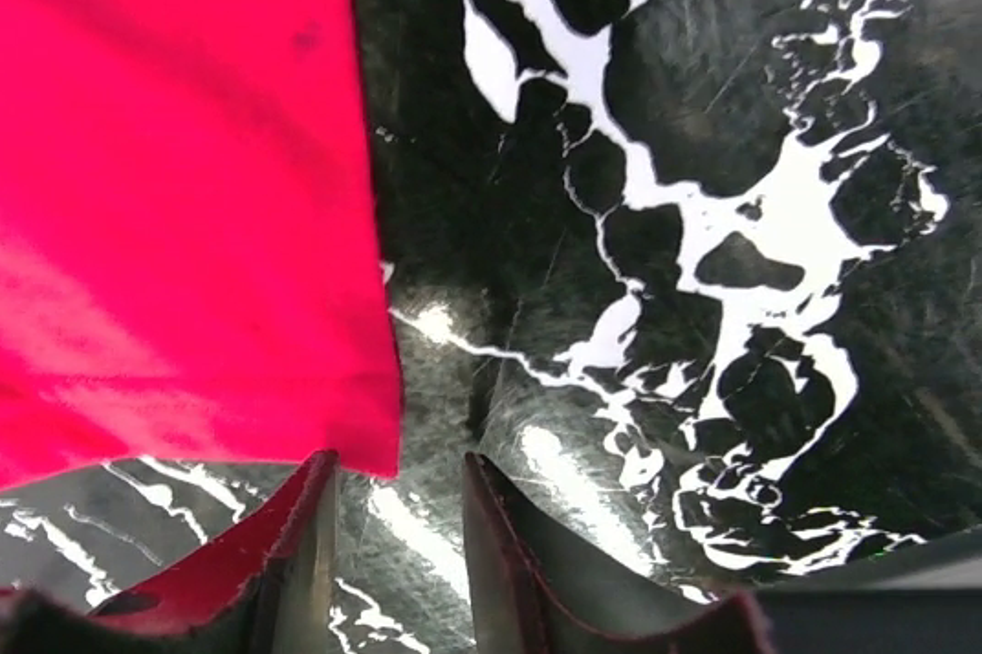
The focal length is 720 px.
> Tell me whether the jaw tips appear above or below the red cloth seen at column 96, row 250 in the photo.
below
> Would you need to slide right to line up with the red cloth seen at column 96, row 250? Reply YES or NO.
NO
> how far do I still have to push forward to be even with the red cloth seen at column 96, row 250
about 20 mm
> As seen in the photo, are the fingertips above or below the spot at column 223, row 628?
above
